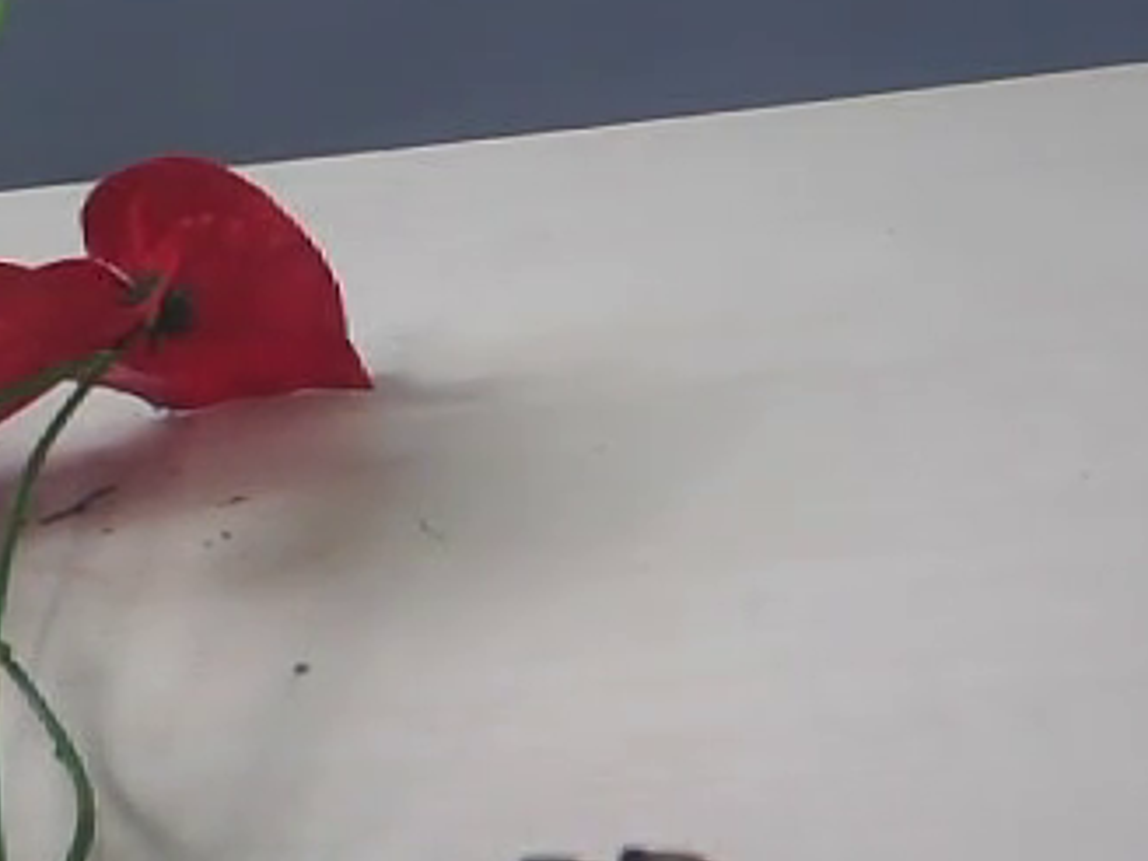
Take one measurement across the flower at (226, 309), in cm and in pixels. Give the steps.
True size: about 7.5 cm
Edges: (204, 162), (240, 397)
Size in pixels = sqrt((240 - 204)^2 + (397 - 162)^2) = 238 px
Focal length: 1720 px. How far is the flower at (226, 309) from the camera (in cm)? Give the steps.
Distance = focal length * true size / size in pixels = 1720 * 7.5 / 238 = 54.2 cm
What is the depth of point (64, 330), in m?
0.484
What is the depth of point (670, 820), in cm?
39.0
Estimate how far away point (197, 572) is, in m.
0.487
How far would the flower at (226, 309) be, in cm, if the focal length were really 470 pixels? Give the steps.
Distance = focal length * true size / size in pixels = 470 * 7.5 / 238 = 14.8 cm
